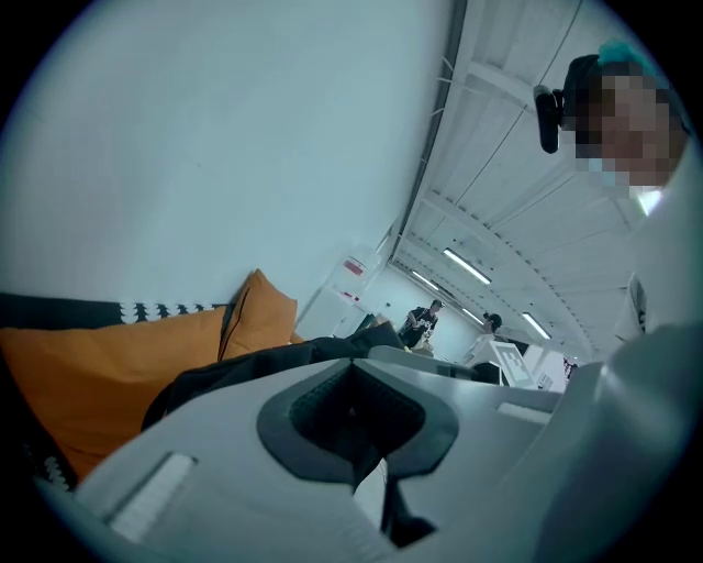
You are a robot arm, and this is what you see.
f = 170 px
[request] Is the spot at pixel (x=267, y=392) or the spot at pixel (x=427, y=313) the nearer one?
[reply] spot at pixel (x=267, y=392)
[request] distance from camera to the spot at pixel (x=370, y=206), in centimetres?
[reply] 136
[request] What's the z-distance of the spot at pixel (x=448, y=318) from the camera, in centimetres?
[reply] 515
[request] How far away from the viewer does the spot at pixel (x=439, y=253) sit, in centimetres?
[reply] 398
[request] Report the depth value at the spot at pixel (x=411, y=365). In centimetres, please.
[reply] 13
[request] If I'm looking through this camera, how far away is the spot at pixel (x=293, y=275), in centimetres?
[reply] 96
